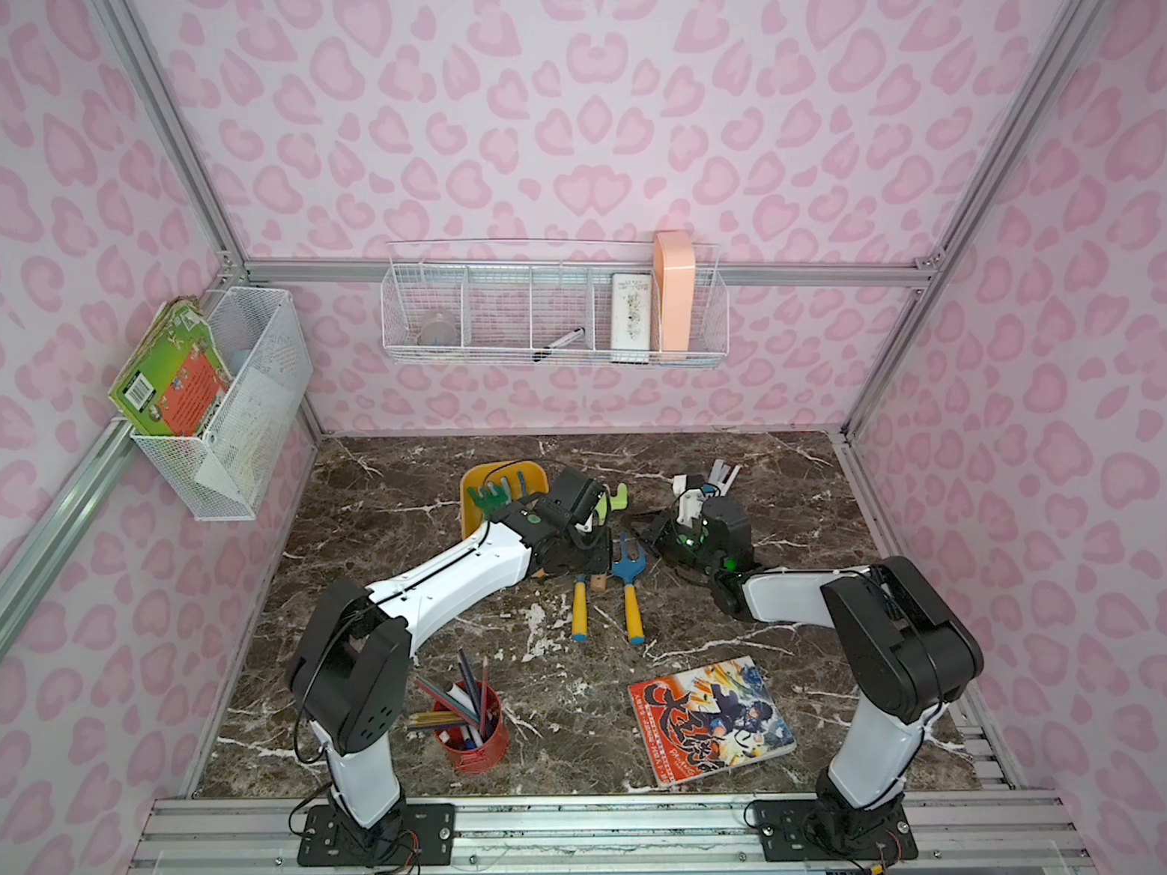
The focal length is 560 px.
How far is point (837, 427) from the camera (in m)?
1.267
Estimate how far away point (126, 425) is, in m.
0.691
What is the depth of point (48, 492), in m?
0.630
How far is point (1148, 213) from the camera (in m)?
0.663
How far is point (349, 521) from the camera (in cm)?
109.0
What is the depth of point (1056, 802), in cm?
77.9
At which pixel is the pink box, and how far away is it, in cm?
(673, 251), 83.8 cm
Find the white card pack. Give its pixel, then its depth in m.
(630, 294), 0.938 m
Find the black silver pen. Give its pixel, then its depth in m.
(539, 355), 0.923 m
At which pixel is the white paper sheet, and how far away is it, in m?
(256, 405), 0.886 m
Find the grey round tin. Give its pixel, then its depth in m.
(436, 332), 0.987 m
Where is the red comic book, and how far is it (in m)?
(706, 719), 0.828 m
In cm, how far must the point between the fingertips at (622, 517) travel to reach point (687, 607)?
19.8
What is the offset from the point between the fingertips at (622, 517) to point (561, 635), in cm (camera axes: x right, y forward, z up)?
-10.3, -0.3, -19.7
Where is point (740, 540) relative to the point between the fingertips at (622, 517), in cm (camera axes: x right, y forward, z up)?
13.6, -18.5, -1.8
